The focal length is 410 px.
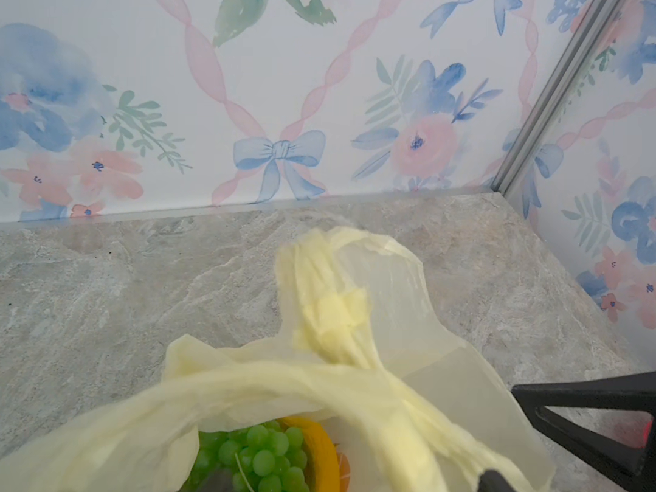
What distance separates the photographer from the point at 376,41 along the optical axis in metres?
0.564

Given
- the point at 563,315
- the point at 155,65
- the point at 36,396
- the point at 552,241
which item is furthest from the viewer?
the point at 552,241

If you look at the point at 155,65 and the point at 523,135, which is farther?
the point at 523,135

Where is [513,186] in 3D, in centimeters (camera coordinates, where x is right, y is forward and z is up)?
(40.3, 85.0, 12.0)

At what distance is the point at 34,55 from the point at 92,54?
2.01 inches

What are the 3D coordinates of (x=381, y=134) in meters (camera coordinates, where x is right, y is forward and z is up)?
(0.091, 0.668, 0.172)

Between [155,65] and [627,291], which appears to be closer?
[155,65]

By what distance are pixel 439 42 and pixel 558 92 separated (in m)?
0.284

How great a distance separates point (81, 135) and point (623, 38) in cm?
79.8

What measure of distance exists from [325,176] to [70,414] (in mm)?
450

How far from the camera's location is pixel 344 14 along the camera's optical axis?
1.723ft

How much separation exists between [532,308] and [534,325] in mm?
32

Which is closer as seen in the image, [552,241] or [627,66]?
[627,66]

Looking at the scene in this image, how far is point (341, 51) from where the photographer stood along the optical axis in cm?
55.6

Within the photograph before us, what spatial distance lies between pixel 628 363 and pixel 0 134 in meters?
0.858

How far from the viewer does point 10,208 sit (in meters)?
0.535

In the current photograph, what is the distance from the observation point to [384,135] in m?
0.674

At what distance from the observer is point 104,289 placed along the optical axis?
0.487 metres

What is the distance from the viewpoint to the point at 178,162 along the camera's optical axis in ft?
1.898

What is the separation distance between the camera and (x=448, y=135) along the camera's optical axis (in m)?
0.724

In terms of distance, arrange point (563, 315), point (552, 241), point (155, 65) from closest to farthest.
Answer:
point (155, 65) → point (563, 315) → point (552, 241)

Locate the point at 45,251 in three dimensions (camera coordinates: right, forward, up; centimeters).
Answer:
(-32.6, 50.7, -0.6)

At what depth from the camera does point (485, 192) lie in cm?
82.3
